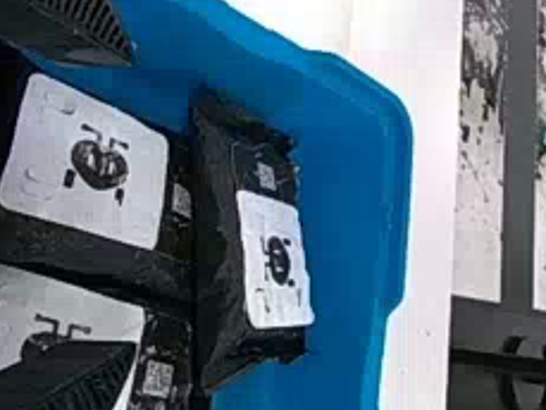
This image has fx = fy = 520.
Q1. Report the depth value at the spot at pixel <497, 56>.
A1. 86.9 in

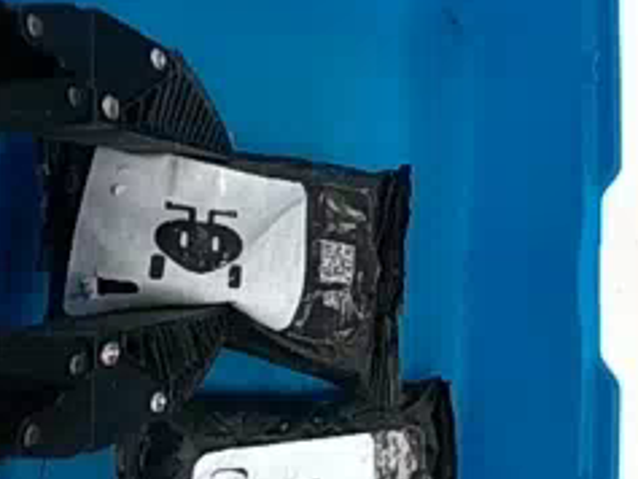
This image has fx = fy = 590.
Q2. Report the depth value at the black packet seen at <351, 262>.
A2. 7.8 in

